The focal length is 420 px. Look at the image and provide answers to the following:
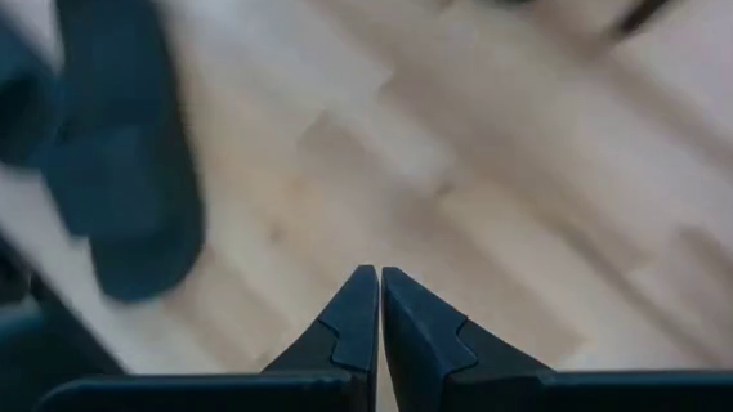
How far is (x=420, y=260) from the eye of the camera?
275 mm

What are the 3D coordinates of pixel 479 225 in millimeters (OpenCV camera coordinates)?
(70, 12, 265)

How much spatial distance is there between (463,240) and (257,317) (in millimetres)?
159

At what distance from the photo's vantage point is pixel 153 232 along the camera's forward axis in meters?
0.301

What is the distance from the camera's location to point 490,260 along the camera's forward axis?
0.266 m

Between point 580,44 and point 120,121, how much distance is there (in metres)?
0.307

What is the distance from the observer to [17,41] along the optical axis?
31.1 centimetres

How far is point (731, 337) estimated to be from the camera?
9.47 inches

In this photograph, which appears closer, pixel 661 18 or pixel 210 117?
pixel 661 18

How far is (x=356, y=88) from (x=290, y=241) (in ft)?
0.372

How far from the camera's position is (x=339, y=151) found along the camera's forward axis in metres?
0.281

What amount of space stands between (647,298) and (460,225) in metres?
0.113

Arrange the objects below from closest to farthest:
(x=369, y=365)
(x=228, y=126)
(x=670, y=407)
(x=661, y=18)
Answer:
(x=670, y=407)
(x=369, y=365)
(x=661, y=18)
(x=228, y=126)

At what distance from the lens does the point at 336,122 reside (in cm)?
28.0

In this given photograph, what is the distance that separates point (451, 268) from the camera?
0.272 metres

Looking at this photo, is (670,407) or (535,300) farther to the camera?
(535,300)

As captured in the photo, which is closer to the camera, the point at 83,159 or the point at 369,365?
the point at 369,365

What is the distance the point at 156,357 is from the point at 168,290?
0.203 ft

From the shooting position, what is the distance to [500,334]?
268 millimetres

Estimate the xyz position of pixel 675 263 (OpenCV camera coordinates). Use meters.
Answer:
(0.175, 0.032, 0.243)

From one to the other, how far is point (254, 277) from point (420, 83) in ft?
0.582

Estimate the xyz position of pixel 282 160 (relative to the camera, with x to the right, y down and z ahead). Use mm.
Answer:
(-58, -32, 291)

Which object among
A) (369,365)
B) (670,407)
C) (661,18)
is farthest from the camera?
(661,18)
